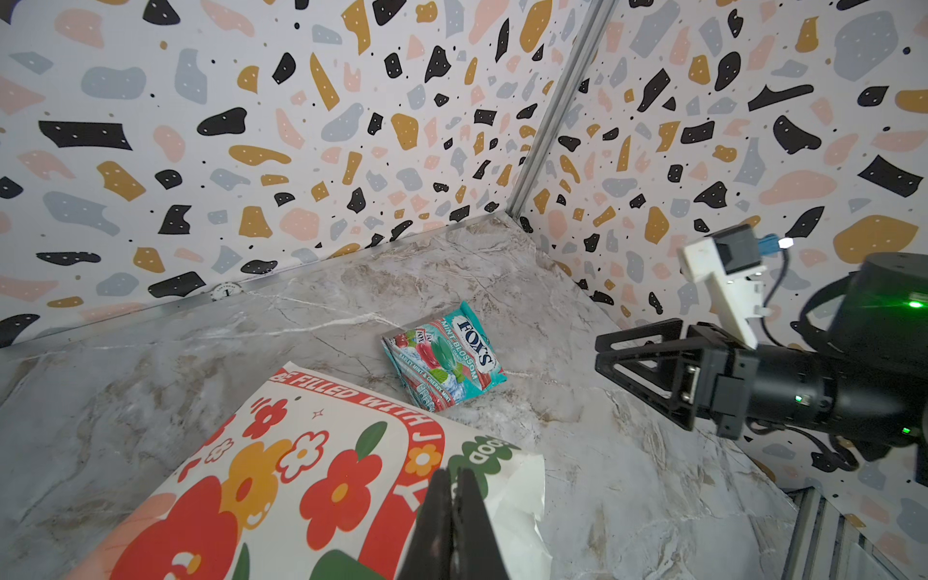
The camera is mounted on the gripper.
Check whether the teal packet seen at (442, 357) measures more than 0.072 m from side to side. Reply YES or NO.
YES
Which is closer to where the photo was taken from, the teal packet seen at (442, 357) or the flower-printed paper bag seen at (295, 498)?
the flower-printed paper bag
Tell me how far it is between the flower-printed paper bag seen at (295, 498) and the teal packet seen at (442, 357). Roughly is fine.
29 cm
